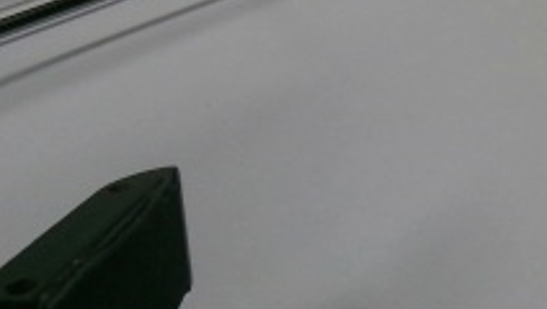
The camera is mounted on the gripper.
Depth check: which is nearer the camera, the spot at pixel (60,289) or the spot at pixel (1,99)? The spot at pixel (60,289).
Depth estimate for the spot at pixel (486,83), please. 7.8 inches.
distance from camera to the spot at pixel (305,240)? 6.4 inches.
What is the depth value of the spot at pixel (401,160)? 7.0 inches.
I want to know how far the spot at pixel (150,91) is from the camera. 7.9 inches.
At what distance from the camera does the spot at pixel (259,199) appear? 6.7 inches.
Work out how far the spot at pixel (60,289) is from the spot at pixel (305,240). 4.0 inches.
